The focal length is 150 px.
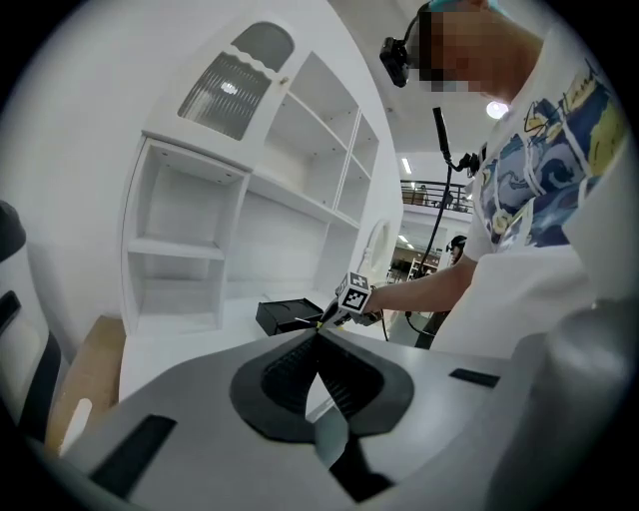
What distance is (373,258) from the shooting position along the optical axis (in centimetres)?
180.9

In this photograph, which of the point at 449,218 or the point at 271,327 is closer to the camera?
the point at 271,327

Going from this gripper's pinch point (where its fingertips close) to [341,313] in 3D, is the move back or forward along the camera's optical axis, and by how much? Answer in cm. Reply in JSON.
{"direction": "forward", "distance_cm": 27.7}

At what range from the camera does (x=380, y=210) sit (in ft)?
5.205

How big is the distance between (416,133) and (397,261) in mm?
3689

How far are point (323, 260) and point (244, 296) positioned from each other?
556mm

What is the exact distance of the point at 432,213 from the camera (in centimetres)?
319.9

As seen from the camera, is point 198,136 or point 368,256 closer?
point 198,136

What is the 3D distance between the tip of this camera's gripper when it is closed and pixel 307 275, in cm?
89.2

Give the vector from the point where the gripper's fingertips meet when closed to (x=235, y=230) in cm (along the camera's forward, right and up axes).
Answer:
(27.7, -24.0, 12.6)

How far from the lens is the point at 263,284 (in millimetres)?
758

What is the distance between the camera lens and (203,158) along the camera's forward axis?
0.267 meters

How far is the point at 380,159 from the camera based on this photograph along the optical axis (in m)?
1.314

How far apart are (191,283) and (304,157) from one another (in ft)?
2.654

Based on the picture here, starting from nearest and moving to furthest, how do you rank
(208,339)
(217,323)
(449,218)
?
(208,339) < (217,323) < (449,218)

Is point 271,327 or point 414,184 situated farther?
point 414,184

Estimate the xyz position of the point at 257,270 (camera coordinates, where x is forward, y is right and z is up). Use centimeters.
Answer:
(71.3, -30.2, -7.5)

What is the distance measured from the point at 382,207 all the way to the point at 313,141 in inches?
50.01

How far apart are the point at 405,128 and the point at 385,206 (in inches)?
132.01

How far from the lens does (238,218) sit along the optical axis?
385 millimetres

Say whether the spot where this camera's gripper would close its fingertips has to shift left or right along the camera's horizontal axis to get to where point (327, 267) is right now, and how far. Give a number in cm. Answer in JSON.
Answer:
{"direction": "right", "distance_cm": 5.8}

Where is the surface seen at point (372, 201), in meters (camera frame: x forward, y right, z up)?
(1.380, 0.536, 0.539)

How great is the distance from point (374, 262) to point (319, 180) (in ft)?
4.684

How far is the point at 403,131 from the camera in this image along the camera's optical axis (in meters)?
2.974

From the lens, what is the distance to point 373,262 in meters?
1.837

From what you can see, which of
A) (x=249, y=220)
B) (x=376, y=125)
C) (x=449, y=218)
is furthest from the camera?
(x=449, y=218)

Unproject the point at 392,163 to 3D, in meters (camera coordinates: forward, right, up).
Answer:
(1.595, 0.932, 1.162)
